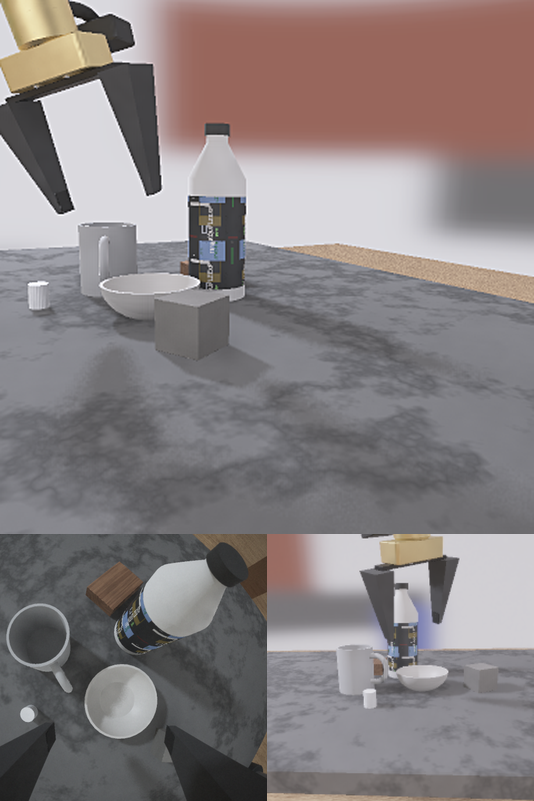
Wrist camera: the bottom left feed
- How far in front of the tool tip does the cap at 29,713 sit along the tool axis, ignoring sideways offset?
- Close to 6.8 centimetres.
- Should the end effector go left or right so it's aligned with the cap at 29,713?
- For the cap at 29,713, it's left.
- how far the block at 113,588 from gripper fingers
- I'd put it at 20.7 centimetres.
